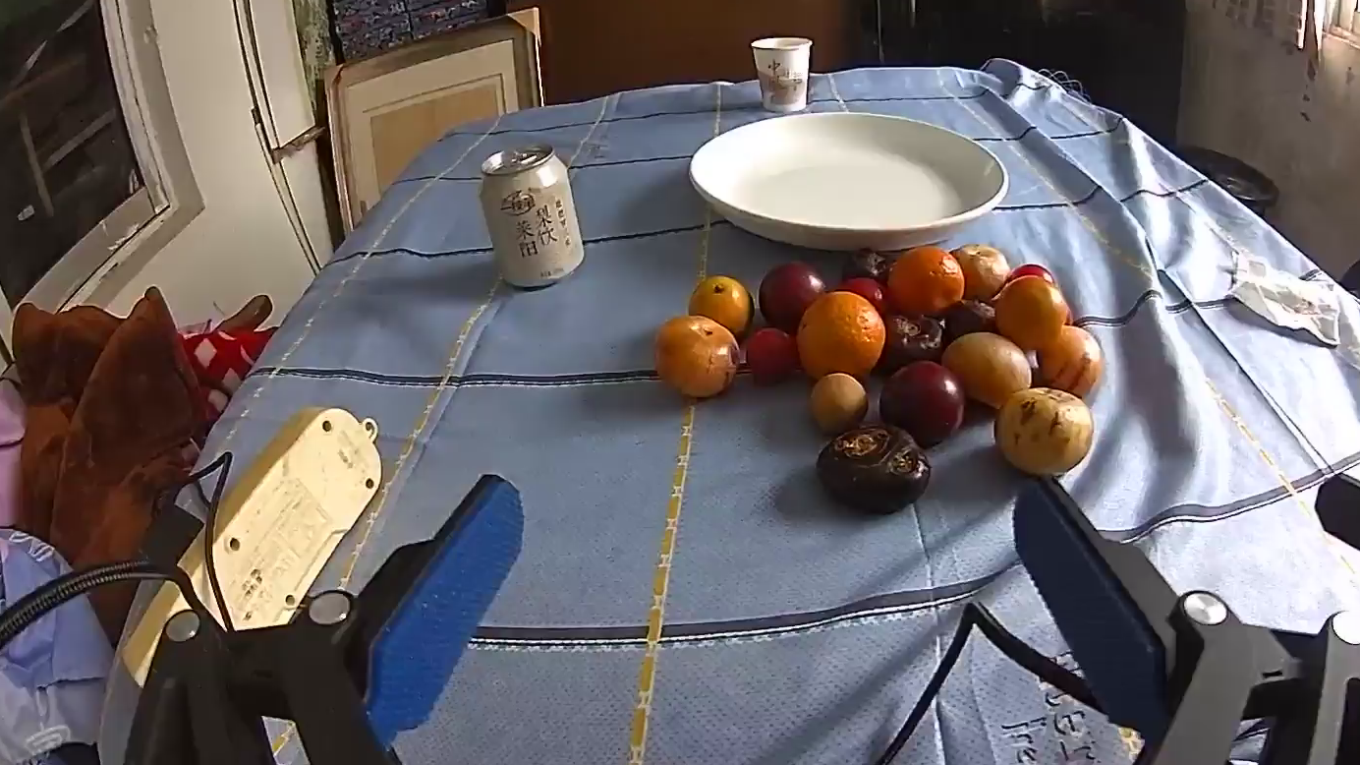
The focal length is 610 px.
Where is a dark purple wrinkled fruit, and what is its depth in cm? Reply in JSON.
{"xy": [876, 471], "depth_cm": 23.5}
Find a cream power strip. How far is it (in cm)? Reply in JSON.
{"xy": [313, 480], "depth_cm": 21.8}
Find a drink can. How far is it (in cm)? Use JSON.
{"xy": [527, 196], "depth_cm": 37.0}
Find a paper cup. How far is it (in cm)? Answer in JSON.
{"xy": [777, 58], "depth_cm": 66.8}
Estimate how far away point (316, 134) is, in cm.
129.1
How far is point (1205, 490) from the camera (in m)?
0.215
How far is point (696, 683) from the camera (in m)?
0.173
